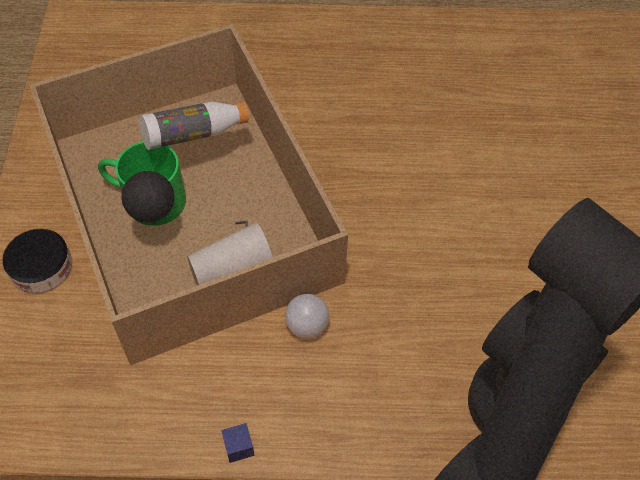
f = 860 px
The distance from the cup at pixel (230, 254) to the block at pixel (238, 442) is 9.4 inches.
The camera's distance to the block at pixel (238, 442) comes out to 39.5 inches.
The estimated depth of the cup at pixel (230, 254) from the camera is 43.3 inches.
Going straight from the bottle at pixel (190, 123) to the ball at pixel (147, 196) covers 5.4 inches.
